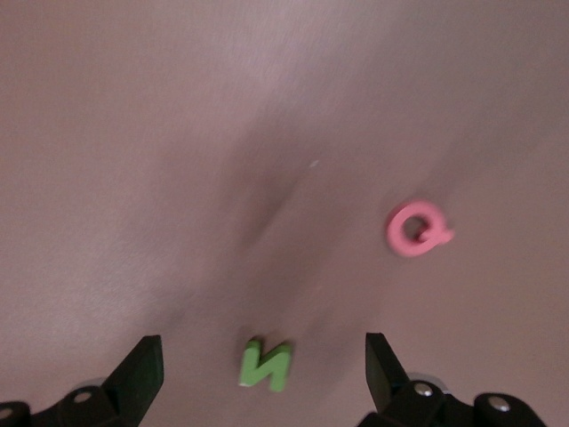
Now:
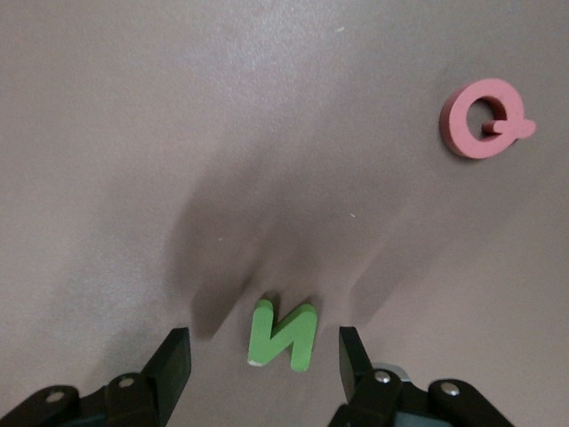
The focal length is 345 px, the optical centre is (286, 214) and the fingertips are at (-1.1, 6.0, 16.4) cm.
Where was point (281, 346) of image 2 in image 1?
[264, 374]
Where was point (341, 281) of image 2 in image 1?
[309, 331]
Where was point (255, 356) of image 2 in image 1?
[245, 380]
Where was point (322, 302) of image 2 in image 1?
[295, 345]
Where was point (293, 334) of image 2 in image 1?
[273, 366]
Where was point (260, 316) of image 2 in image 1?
[250, 353]
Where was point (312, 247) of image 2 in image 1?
[289, 307]
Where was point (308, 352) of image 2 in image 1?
[283, 380]
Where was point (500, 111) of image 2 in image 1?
[427, 224]
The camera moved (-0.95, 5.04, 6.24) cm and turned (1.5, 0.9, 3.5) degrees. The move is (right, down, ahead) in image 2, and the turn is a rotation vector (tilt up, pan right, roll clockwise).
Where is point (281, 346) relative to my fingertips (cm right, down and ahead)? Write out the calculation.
Match in image 1: (264, 374)
Lens distortion: small
Without the rotation = (264, 374) rotated by (-1.5, -0.9, -3.5) degrees = (268, 386)
Disparity in y = 386 - 346 = 40 px
Pixels from centre = 386 - 214 = 172 px
Depth = (focal length * move down - pixels from centre * move ahead) / disparity = (345 * 5.04 - 172 * 6.24) / 40 = (1738.8 - 1073.28) / 40 = 665.52 / 40 = 16.6 cm
Right of the camera = (x - centre x) * depth / focal length = (281 - 286) * 16.6 / 345 = -0.2 cm
Down from the camera = (y - centre y) * depth / focal length = (346 - 214) * 16.6 / 345 = 6.4 cm
From the fingertips = (right, down, depth) - fingertips = (-0.2, 6.4, 16.6) - (-1.1, 6.0, 16.4) = (0.9, 0.4, 0.2) cm
Would closing now pinch that exact spot? yes
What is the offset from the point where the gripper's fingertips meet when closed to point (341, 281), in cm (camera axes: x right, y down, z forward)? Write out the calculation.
Match in image 1: (309, 331)
Lens distortion: small
Without the rotation = (309, 331) rotated by (-1.5, -0.9, -3.5) degrees = (311, 340)
Disparity in y = 340 - 281 = 59 px
Pixels from centre = 340 - 214 = 126 px
Depth = (focal length * move down - pixels from centre * move ahead) / disparity = (345 * 5.04 - 126 * 6.24) / 59 = (1738.8 - 786.24) / 59 = 952.56 / 59 = 16.1 cm
Right of the camera = (x - centre x) * depth / focal length = (341 - 286) * 16.1 / 345 = 2.6 cm
Down from the camera = (y - centre y) * depth / focal length = (281 - 214) * 16.1 / 345 = 3.1 cm
From the fingertips = (right, down, depth) - fingertips = (2.6, 3.1, 16.1) - (-1.1, 6.0, 16.4) = (3.7, -2.9, -0.3) cm
Would closing now pinch that exact spot? no
